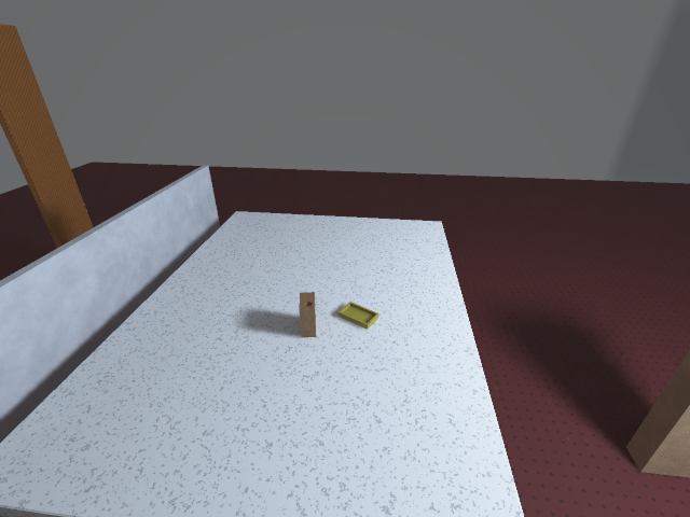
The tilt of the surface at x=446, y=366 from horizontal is 0 deg.
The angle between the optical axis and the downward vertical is 60 deg.
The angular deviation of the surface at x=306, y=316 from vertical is 0 deg.
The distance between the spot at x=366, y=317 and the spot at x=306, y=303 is 152 millimeters.
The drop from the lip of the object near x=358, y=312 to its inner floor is 8 millimeters.
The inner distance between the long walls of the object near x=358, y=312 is 41 millimeters.
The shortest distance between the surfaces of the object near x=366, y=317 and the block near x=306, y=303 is 52 millimeters.
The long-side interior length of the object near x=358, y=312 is 72 millimeters.
